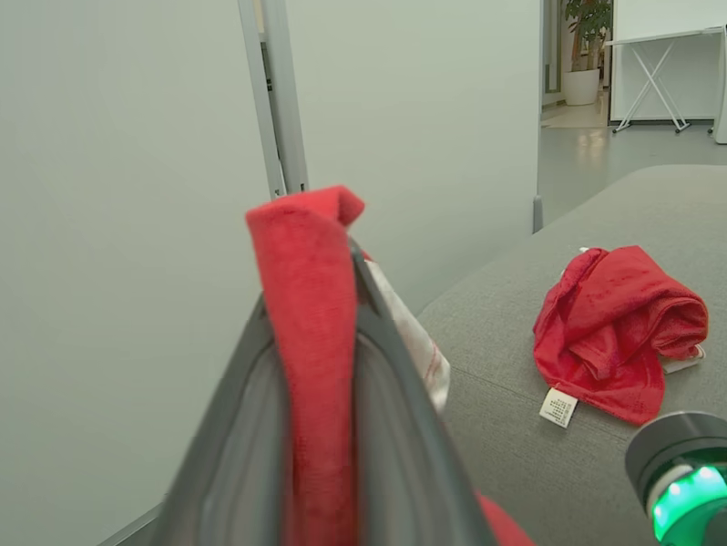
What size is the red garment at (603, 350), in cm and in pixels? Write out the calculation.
Physical size ≈ 14.8 cm
Endpoints: (574, 397), (658, 267)
Apparent size = sqrt((658 - 574)^2 + (397 - 267)^2) = 155 px
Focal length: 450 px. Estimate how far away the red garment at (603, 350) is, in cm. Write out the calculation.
Depth = focal length * physical size / apparent size = 450 * 14.8 / 155 = 43.0 cm
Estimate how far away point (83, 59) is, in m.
0.509
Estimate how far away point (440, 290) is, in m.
1.067
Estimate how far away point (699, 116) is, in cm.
282.3
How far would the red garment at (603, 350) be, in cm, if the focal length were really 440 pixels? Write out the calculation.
Depth = focal length * physical size / apparent size = 440 * 14.8 / 155 = 42.0 cm
